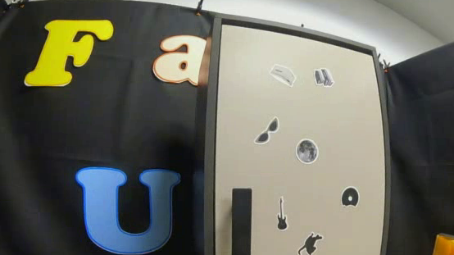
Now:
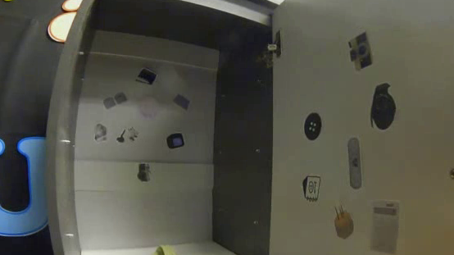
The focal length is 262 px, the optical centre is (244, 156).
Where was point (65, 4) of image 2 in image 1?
[163, 44]
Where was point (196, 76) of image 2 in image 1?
hidden
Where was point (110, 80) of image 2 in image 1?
hidden
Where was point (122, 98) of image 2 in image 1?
hidden
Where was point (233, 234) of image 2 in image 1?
hidden
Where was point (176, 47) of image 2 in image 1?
hidden
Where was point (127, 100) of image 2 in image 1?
hidden
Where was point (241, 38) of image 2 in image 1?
hidden
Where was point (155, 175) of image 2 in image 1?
hidden
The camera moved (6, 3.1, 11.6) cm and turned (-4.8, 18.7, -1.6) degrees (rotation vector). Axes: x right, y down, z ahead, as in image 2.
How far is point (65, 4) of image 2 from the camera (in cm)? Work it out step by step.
In image 1: (163, 44)
Lens distortion: too large to triangulate
Depth ~ 60.8 cm
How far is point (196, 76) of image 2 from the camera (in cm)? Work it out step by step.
In image 1: hidden, so can't triangulate
Depth ~ 67.4 cm
